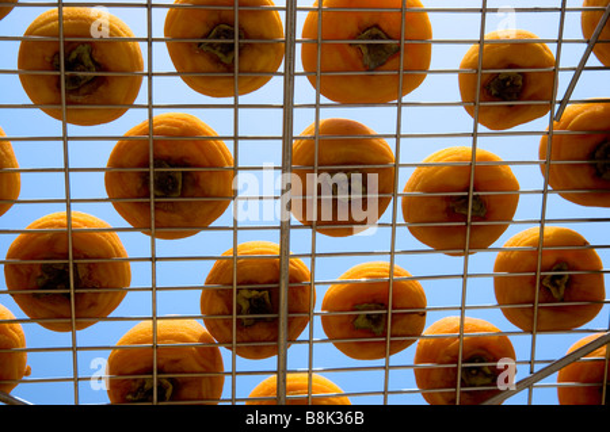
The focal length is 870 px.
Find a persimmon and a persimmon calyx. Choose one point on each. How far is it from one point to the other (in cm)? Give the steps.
Persimmon: at (171, 176), depth ~ 46.6 cm
Persimmon calyx: at (148, 390), depth ~ 47.8 cm
Gap across the image ~ 11.8 cm
Depth gap = 47.8 - 46.6 = 1.2 cm
Straight-line distance = sqrt(gap across the image**2 + depth gap**2) = sqrt(11.8**2 + 1.2**2) = 11.9 cm
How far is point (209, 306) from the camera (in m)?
0.480
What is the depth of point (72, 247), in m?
0.464
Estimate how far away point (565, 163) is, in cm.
47.8
